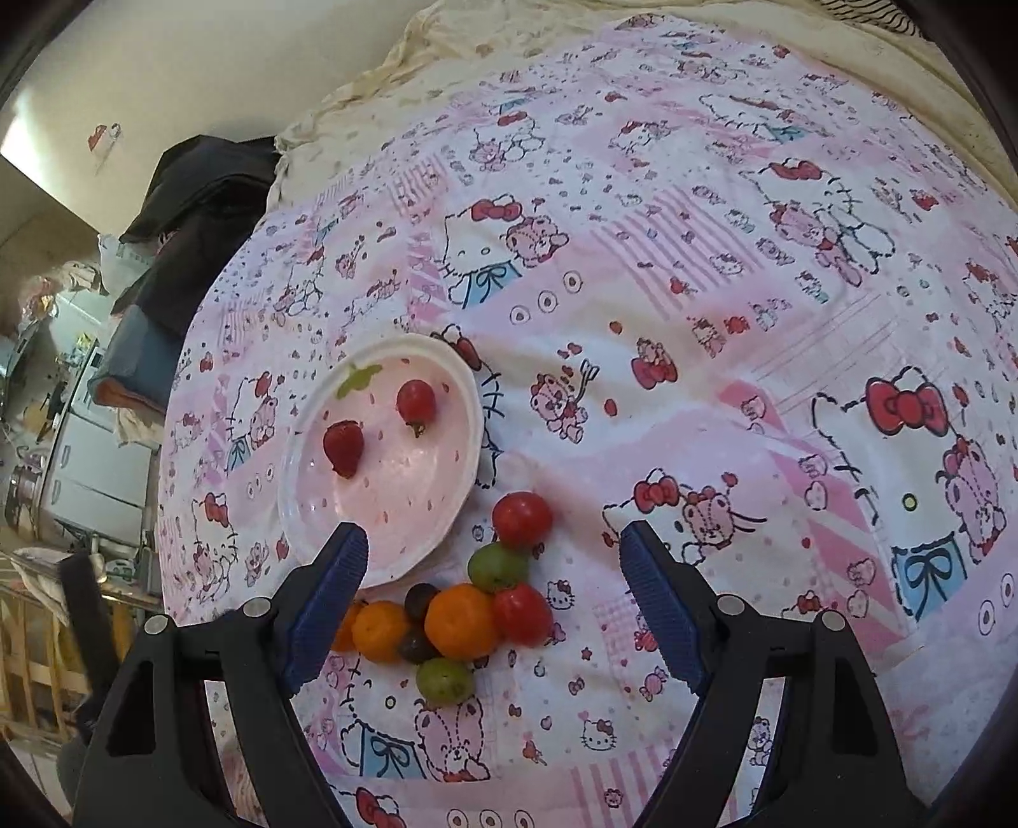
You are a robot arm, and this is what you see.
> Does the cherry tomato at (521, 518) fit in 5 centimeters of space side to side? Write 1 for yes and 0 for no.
1
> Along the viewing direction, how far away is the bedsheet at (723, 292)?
19.2 centimeters
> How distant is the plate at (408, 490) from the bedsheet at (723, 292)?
24.9 centimeters
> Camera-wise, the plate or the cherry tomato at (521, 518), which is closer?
the cherry tomato
